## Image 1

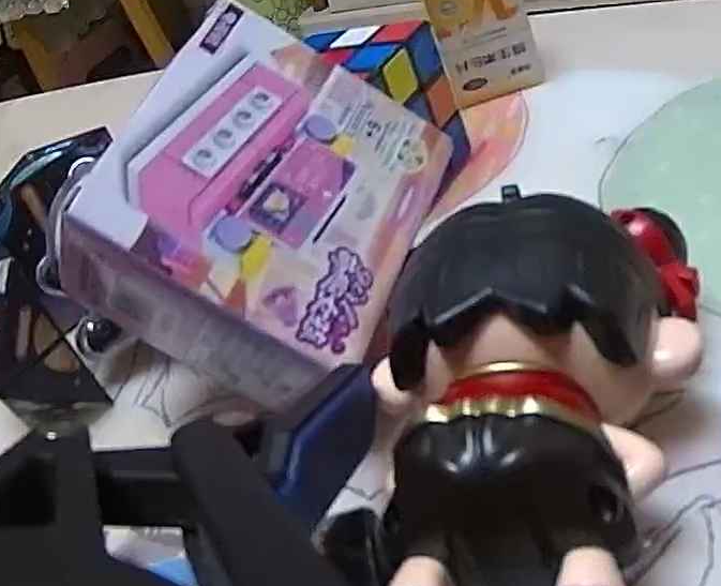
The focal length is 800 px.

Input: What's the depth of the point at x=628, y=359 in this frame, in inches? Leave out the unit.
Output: 4.3
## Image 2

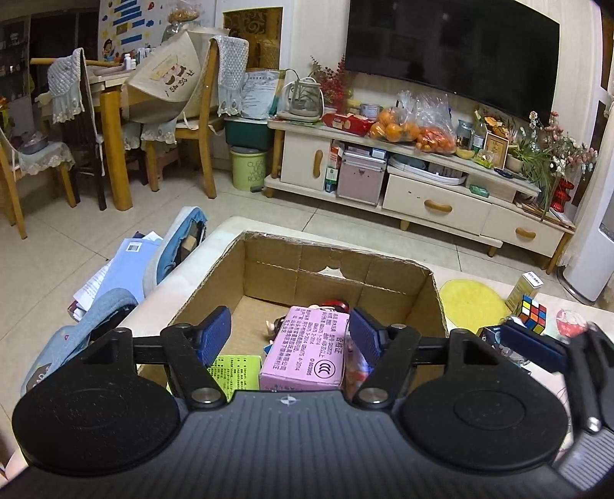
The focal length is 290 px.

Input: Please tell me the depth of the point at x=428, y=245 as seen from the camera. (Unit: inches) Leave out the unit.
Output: 49.5
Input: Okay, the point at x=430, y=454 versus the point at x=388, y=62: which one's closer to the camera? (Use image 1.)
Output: point at x=430, y=454
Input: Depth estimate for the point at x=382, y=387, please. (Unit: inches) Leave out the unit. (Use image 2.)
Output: 2.5
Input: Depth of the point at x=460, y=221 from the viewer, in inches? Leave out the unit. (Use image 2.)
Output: 45.7
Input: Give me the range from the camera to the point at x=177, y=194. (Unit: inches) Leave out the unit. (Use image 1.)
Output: 6.2
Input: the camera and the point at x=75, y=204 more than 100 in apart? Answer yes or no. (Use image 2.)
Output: No
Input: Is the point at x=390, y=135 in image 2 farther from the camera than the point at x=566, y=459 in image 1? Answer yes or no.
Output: Yes
